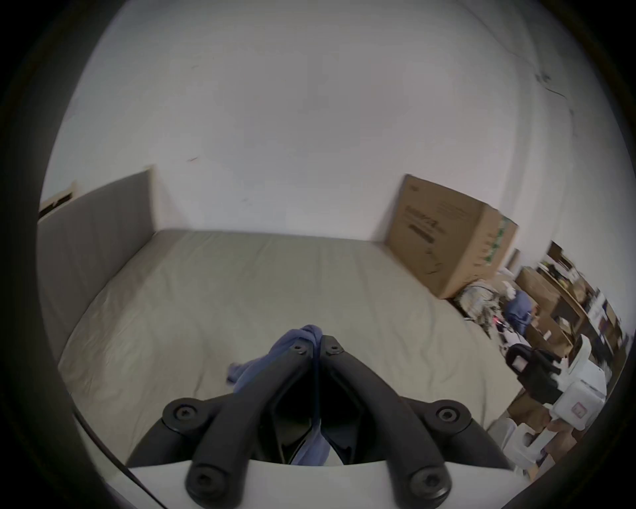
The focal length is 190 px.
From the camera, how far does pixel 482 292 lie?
0.686m

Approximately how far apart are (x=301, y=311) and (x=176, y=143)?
105.9cm

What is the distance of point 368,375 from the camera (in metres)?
0.067

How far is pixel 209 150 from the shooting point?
2.536 feet

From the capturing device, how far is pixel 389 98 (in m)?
0.786

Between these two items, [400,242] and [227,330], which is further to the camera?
[400,242]

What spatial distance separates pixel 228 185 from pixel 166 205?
0.417 meters

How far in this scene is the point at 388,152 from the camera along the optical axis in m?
0.968

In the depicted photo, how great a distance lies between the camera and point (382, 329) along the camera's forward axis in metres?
0.569

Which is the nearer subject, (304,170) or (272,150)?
(272,150)

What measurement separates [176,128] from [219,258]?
0.763 meters

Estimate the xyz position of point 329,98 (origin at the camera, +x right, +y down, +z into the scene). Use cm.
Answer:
(5.6, -81.9, 75.8)

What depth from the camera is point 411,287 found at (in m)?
0.834

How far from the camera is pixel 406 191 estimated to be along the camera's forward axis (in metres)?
1.063

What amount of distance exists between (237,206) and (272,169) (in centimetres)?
28.0

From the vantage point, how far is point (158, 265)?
23.76 inches

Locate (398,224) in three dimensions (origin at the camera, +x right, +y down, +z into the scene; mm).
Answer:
(520, -200, 1140)

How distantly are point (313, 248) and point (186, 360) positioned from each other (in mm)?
777

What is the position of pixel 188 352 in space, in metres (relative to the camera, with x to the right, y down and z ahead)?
(-0.331, 0.247, 0.364)

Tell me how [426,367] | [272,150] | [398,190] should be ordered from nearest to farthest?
[426,367] → [272,150] → [398,190]

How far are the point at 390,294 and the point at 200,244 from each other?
92.2 centimetres

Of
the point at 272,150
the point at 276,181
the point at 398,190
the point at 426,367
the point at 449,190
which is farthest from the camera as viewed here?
the point at 398,190
